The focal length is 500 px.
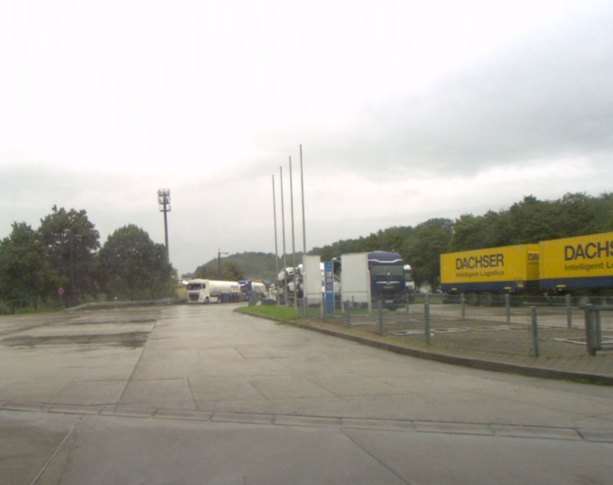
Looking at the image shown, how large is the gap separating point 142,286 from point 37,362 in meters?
52.0

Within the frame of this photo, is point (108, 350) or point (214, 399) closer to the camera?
point (214, 399)

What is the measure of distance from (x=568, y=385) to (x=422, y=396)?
2292mm

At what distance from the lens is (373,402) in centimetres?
734

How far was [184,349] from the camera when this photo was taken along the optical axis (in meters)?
13.6

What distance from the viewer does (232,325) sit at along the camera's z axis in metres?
23.2

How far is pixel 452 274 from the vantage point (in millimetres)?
40628

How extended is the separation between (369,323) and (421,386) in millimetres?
6576

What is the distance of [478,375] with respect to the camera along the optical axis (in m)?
9.87

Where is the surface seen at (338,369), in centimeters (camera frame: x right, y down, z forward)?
(53, 259, 1027)

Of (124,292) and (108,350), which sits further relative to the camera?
(124,292)

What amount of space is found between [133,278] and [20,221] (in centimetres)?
1627

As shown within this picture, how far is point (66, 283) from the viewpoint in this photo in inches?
1986

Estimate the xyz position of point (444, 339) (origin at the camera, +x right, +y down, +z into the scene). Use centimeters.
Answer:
(332, 256, 1385)

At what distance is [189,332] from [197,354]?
22.8 feet

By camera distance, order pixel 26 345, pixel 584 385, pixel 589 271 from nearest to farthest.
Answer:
pixel 584 385, pixel 26 345, pixel 589 271

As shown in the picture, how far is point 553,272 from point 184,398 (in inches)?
1179

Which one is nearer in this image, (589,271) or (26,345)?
(26,345)

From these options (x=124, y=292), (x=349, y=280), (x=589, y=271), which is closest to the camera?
(x=349, y=280)

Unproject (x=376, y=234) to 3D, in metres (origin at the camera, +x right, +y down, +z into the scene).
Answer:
(9.67, -0.96, 83.97)

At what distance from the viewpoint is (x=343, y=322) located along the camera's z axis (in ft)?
62.3

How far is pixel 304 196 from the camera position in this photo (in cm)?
3032

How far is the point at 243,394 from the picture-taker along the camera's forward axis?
25.2 feet
